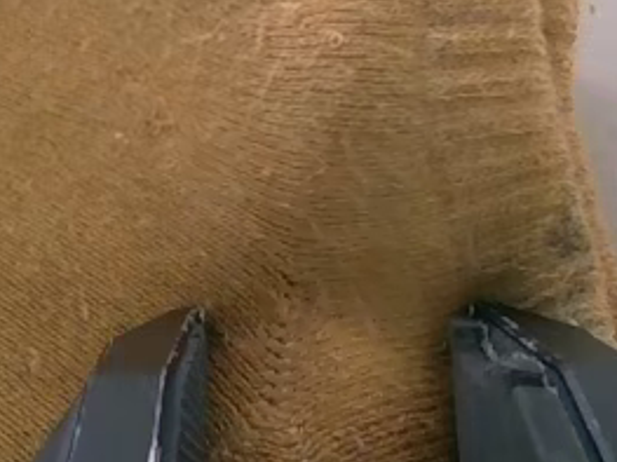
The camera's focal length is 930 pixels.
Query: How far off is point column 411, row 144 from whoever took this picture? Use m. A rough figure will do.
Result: That's 0.10 m.
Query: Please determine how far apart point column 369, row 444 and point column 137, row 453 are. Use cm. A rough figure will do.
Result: 3 cm
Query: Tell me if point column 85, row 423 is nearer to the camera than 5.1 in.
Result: yes
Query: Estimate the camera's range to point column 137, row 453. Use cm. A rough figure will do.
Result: It's 7 cm away.
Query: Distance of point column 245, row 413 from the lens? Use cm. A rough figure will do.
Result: The camera is 9 cm from point column 245, row 413.
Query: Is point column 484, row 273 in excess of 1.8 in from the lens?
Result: yes
